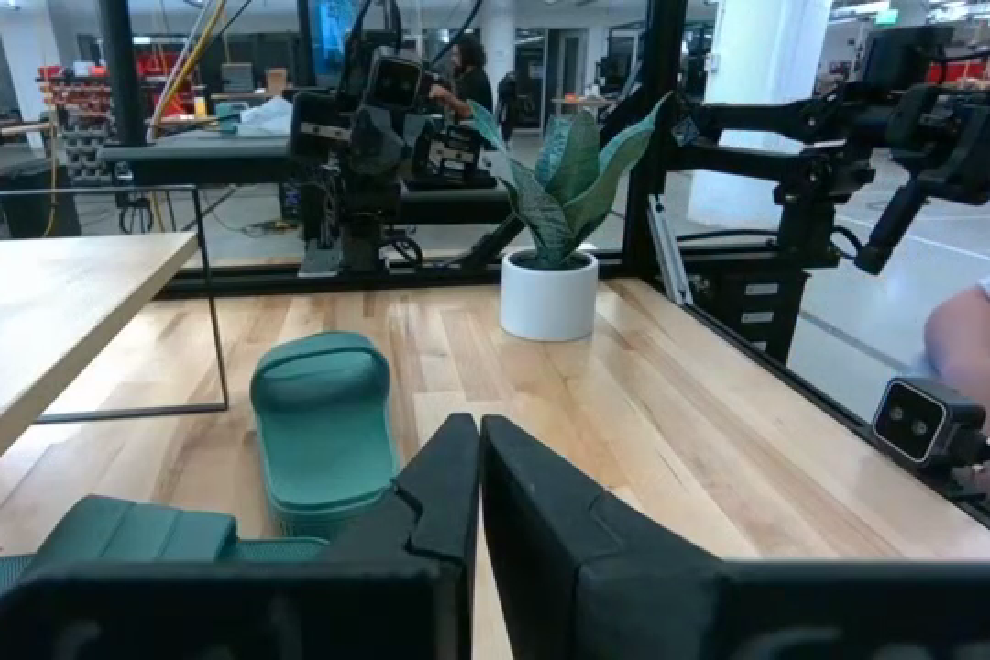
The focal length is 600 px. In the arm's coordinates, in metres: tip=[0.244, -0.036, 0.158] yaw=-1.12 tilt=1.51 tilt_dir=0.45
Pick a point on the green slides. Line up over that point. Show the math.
Green slides: at (321, 422)
Spot straight below the gripper: below the image
Error right in the image ≈ -0.082 m
Error up in the image ≈ 0.242 m
Image right, in the arm's axes = (cos(yaw), sin(yaw)) = (cos(-1.12), sin(-1.12)) = (0.436, -0.900)
Image up, in the arm's axes = (-sin(yaw), cos(yaw)) = (0.900, 0.436)
Move = error right * image right + error up * image up = -0.082 * (0.436, -0.900) + 0.242 * (0.900, 0.436) = (0.182, 0.179) m
Target = tip + move = (0.244, -0.036) + (0.182, 0.179) = (0.426, 0.143) m
Distance to move = sqrt(0.182^2 + 0.179^2) = 0.255 m
Already lined up (within 0.02 m)? 0.255 >= 0.02, so no
